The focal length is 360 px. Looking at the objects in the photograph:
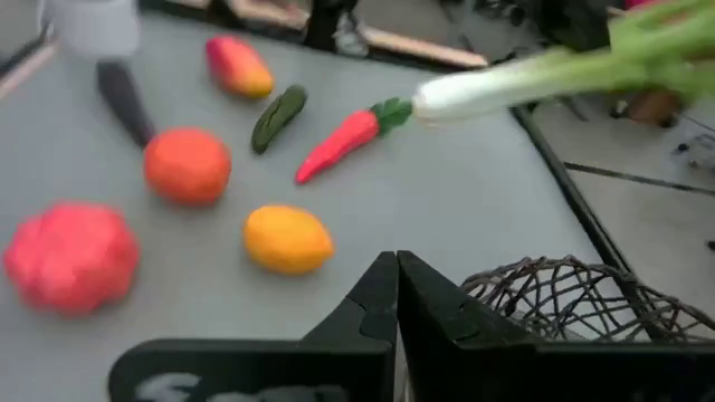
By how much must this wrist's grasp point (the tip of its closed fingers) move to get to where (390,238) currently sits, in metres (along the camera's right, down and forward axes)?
(0.023, 0.019, 0.274)

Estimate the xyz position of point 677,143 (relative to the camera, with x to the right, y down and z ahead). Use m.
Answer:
(2.557, -0.475, 2.871)

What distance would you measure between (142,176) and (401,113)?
1.013 ft

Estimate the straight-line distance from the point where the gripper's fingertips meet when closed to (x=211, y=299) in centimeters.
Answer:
23.3

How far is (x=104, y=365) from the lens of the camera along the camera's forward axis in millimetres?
243

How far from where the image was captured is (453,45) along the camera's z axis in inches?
108.74

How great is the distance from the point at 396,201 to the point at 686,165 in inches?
127.95

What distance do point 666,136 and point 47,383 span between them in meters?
3.849

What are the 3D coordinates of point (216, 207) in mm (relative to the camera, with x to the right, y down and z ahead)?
(-140, 4, 354)

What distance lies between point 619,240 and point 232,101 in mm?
2072

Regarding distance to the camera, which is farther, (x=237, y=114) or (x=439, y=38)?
(x=439, y=38)

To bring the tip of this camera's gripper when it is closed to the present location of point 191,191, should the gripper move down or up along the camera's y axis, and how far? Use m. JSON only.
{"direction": "up", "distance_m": 0.028}

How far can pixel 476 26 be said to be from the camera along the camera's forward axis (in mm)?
3506

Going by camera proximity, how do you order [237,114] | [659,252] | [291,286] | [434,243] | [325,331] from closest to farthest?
1. [325,331]
2. [291,286]
3. [434,243]
4. [237,114]
5. [659,252]

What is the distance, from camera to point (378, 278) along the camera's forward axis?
8.4 centimetres

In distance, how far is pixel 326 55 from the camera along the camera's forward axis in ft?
2.025

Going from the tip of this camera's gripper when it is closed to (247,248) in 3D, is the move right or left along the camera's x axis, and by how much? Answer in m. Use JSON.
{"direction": "left", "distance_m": 0.104}

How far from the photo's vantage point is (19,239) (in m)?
0.234

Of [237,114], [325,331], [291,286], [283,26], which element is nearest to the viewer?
[325,331]

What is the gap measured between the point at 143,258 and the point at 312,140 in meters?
0.236

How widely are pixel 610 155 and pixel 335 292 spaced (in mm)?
2776

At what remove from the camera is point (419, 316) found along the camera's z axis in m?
0.076

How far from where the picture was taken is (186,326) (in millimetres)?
273

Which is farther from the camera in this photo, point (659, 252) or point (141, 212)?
point (659, 252)

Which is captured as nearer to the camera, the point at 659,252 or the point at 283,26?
the point at 283,26

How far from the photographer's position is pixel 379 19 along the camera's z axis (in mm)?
3058

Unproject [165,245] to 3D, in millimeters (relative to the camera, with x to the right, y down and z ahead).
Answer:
(-168, 37, 314)
